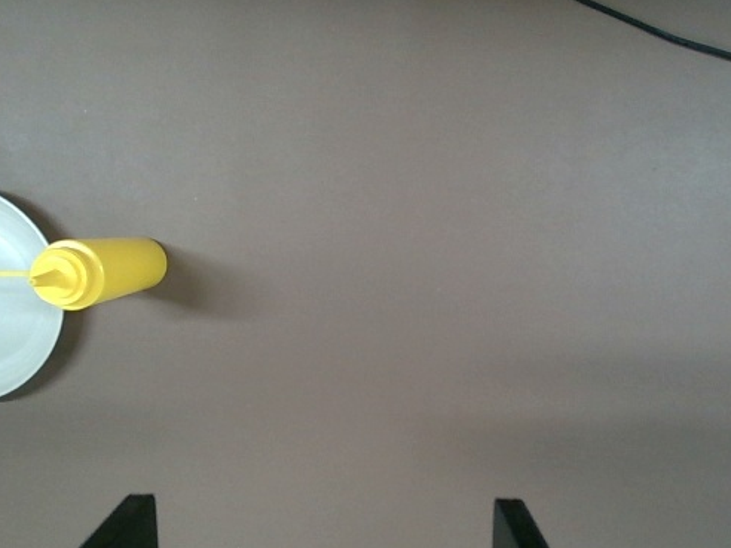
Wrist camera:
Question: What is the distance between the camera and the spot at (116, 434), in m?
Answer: I'd say 0.537 meters.

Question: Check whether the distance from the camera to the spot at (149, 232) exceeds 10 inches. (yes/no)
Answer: yes

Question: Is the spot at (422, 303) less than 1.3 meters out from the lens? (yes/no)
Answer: yes

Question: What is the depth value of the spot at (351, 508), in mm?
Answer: About 541 millimeters from the camera.

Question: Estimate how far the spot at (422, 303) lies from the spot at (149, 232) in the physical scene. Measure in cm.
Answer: 25.7 centimeters

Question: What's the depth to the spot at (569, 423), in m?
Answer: 0.536 meters.

